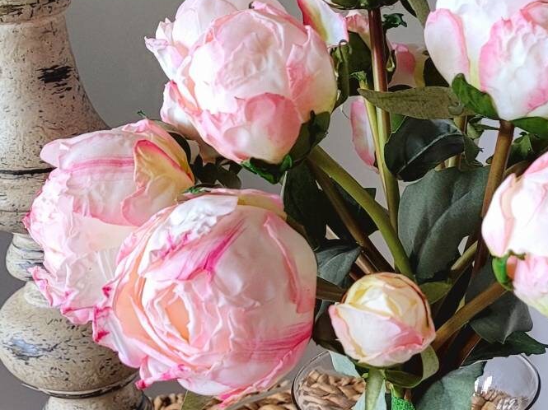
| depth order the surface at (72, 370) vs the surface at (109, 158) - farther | The surface at (72, 370). |
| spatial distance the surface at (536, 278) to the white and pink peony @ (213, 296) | 4.6 inches. |
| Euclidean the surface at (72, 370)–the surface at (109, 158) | 10.2 inches. |
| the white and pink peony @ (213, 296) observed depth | 23.4 inches. |
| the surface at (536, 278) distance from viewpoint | 23.6 inches. |
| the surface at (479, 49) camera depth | 24.6 inches. |
